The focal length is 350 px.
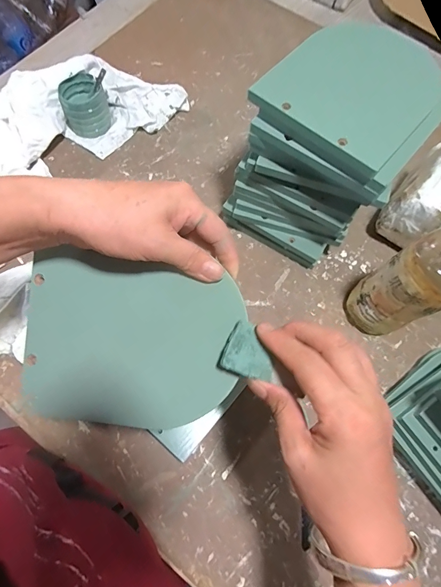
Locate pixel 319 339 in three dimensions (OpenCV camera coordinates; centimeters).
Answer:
(6.1, 2.9, 21.9)

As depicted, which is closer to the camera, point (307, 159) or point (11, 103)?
point (307, 159)

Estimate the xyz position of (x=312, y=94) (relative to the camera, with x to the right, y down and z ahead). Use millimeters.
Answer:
(90, -196, 354)

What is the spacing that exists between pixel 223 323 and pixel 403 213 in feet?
1.058

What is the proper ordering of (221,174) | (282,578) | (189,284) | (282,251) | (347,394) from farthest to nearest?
(221,174) → (282,251) → (282,578) → (189,284) → (347,394)

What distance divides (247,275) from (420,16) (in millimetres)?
612

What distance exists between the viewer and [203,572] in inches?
14.04

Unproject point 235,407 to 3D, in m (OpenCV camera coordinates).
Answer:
(0.018, 0.138, 0.418)

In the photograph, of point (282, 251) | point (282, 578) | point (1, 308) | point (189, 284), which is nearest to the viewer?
point (189, 284)

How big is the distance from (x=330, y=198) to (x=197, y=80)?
1.248ft

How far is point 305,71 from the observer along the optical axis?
0.361 metres

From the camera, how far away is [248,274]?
495 millimetres

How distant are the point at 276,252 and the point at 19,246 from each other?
349mm

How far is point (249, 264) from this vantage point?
49.8 cm

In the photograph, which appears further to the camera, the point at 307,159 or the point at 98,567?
the point at 307,159

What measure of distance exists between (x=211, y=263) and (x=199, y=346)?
0.205 feet

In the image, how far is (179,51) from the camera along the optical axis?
643mm

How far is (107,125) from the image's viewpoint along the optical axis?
564mm

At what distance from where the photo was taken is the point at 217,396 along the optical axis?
0.257 meters

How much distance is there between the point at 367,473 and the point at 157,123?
1.820 feet

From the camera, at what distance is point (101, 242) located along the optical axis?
0.217m

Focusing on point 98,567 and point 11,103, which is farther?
point 11,103

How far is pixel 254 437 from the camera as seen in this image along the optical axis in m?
0.408
